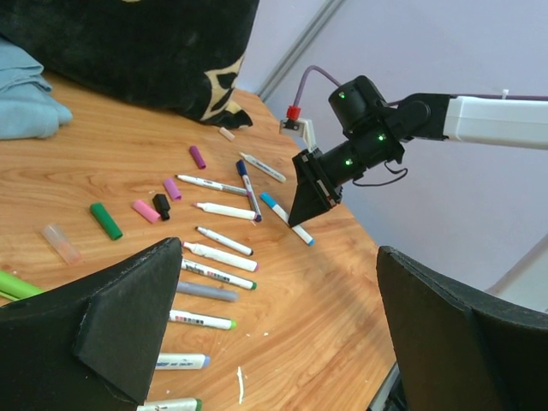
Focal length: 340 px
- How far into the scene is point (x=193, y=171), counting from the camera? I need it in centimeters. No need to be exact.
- Roughly 50cm.
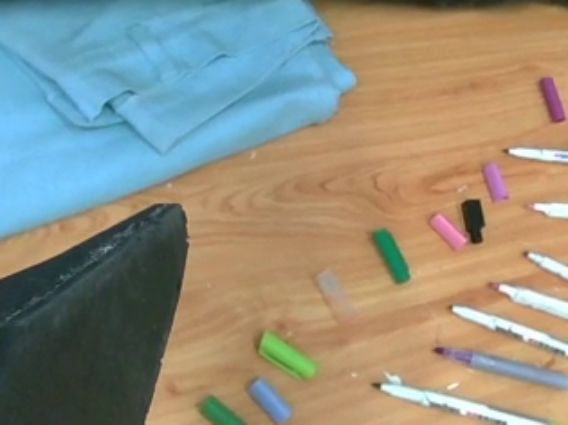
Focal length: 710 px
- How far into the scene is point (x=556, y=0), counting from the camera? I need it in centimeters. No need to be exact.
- Roughly 62cm.
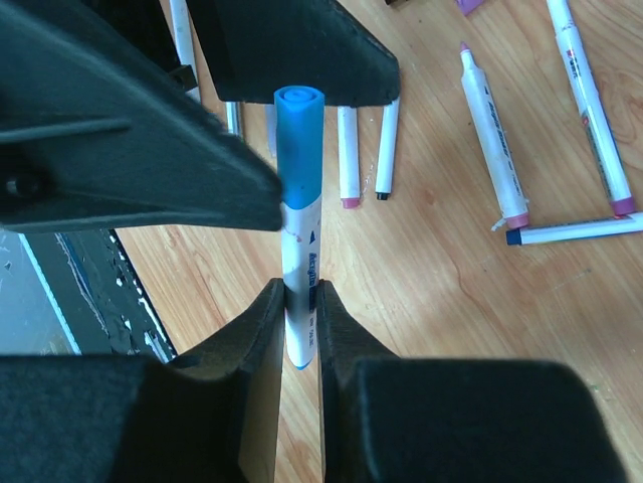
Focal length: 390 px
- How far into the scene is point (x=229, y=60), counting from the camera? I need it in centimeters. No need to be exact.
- Roughly 14cm.
